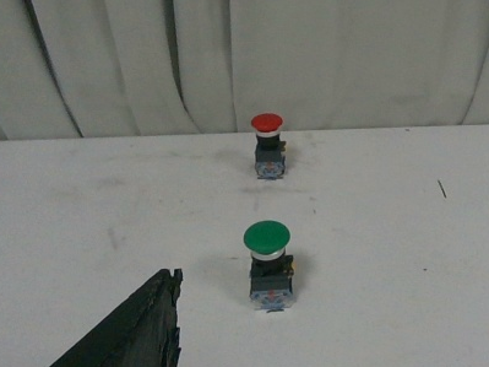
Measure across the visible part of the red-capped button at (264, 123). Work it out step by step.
Physical span ≈ 3.6 cm
Edge pixels: (251, 123), (282, 123)
Apparent span = 282 − 251 = 31 px
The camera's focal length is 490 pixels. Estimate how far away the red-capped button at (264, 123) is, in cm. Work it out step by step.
Depth = focal length × physical span ÷ apparent span = 490 × 3.6 ÷ 31 = 56.9 cm
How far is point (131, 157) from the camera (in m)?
0.662
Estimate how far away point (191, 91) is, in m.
0.666
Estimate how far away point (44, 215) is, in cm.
55.6
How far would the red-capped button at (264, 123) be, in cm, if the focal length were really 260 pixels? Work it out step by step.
Depth = focal length × physical span ÷ apparent span = 260 × 3.6 ÷ 31 = 30.2 cm
